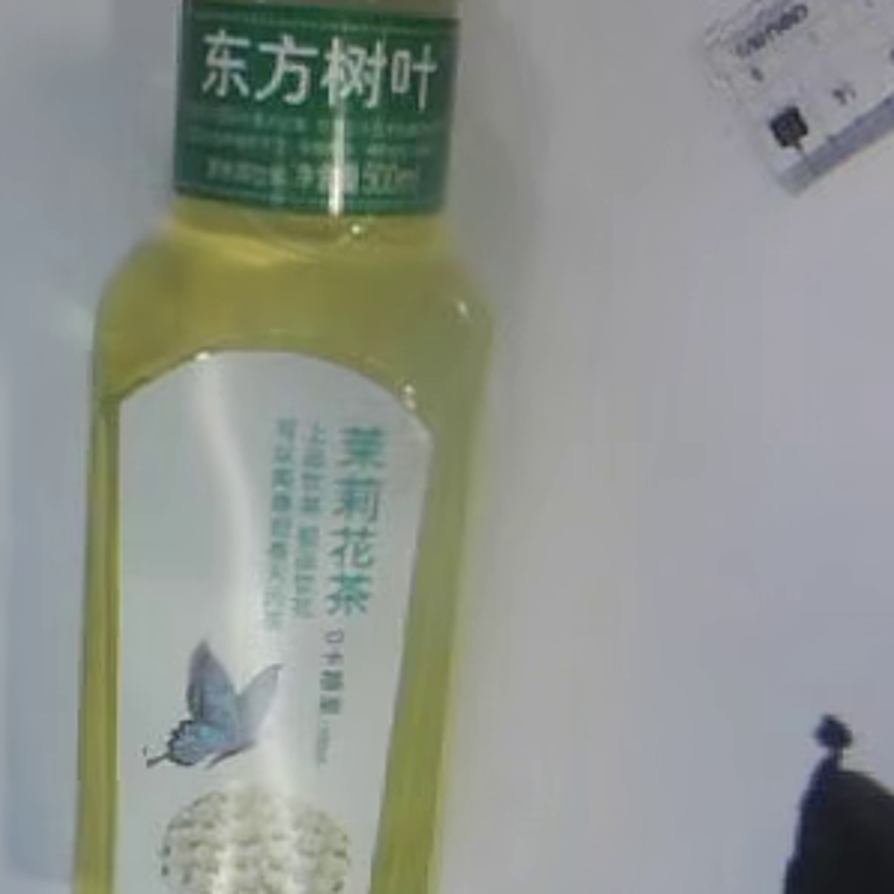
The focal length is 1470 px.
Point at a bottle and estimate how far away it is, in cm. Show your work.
Pixel: (294, 339)
Endpoints: (93, 447), (468, 478)
Span in pixels = sqrt((468 - 93)**2 + (478 - 447)**2) = 376 px
Physical span ~ 5.4 cm
Depth = focal length * physical span / span in pixels = 1470 * 5.4 / 376 = 21.1 cm
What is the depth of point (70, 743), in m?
0.29
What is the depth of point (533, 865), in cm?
29.5
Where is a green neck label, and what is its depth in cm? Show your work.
Pixel: (315, 109)
Endpoints: (180, 101), (449, 120)
Span in pixels = sqrt((449 - 180)**2 + (120 - 101)**2) = 270 px
Physical span ~ 3.8 cm
Depth = focal length * physical span / span in pixels = 1470 * 3.8 / 270 = 20.7 cm
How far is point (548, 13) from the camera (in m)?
0.24
